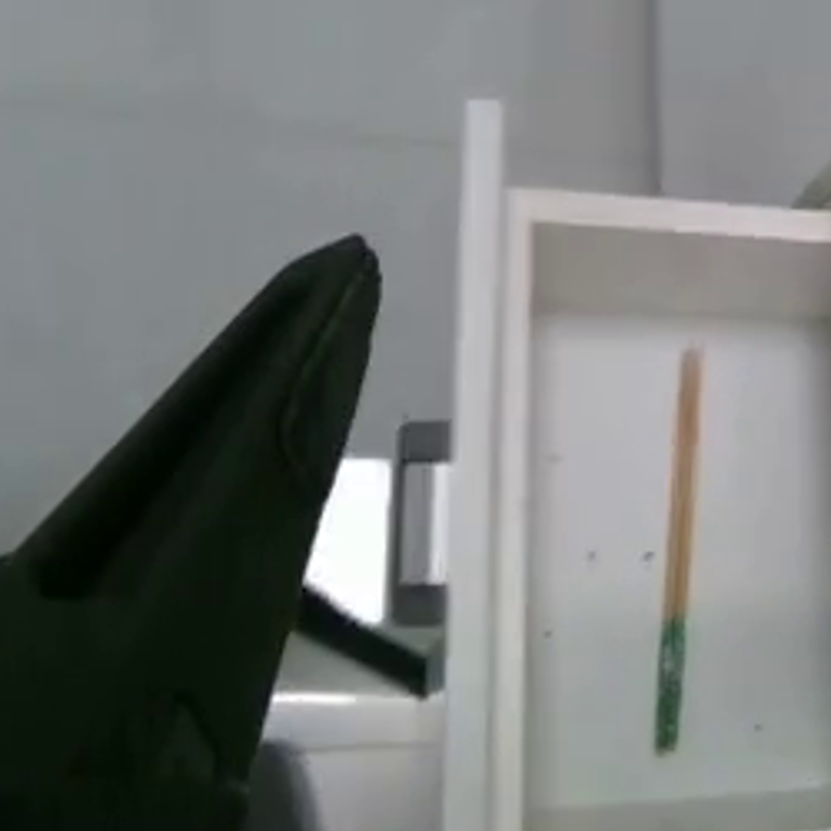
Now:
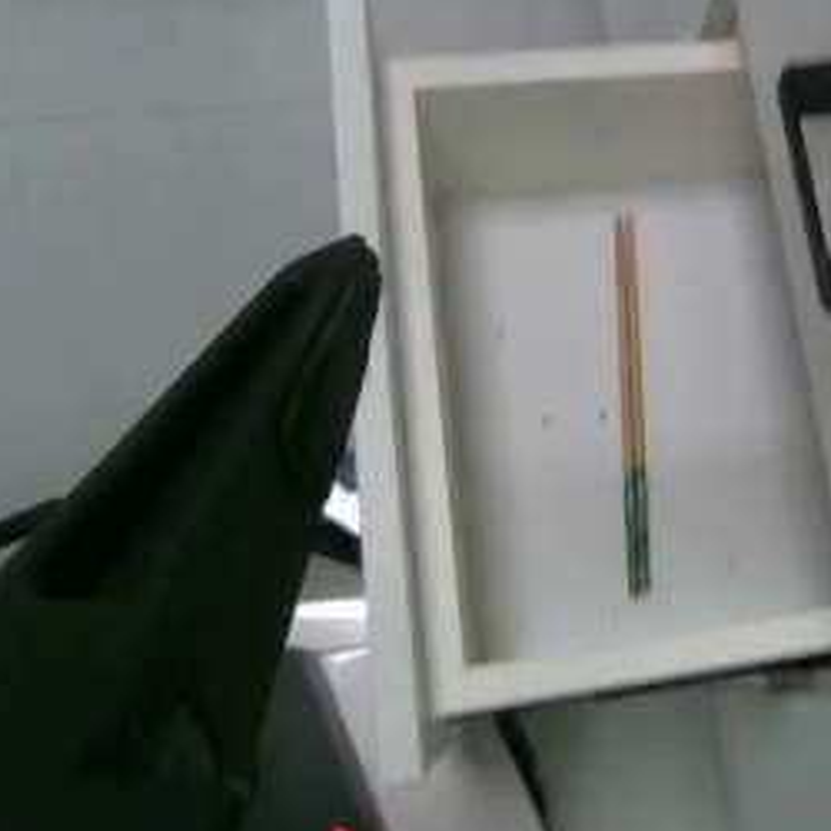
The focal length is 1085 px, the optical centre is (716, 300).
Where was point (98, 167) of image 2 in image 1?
[107, 163]
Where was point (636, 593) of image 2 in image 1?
[662, 748]
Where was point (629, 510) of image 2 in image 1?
[665, 661]
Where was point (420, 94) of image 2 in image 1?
[537, 226]
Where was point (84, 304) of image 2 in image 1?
[73, 306]
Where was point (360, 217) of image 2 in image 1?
[472, 362]
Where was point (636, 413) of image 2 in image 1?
[681, 558]
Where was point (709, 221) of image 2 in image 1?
[774, 362]
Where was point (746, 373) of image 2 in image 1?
[794, 530]
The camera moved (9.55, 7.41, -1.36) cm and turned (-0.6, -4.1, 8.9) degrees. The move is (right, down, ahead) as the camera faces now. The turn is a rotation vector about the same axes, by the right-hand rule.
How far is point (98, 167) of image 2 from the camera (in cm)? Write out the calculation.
Same point in image 1: (107, 163)
Lens distortion: small
Corrected for the turn = (107, 163) rotated by (0.6, 4.1, -8.9) degrees = (191, 243)
Shift in x = 191 - 98 = 93 px
Pixels from centre = 191 - 716 = -525 px
Depth = (focal length * move right - pixels from centre * move ahead) / shift = (1085 * 9.55 - (-525) * (-1.36)) / 93 = (10361.75 - 714) / 93 = 9647.75 / 93 = 103.7 cm
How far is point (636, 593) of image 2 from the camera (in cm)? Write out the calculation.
Same point in image 1: (662, 748)
Lens distortion: small
Corrected for the turn = (662, 748) rotated by (0.6, 4.1, -8.9) degrees = (808, 732)
Shift in x = 808 - 636 = 172 px
Pixels from centre = 808 - 716 = 92 px
Depth = (focal length * move right - pixels from centre * move ahead) / shift = (1085 * 9.55 - 92 * (-1.36)) / 172 = (10361.75 - (-125.12)) / 172 = 10486.87 / 172 = 61.0 cm
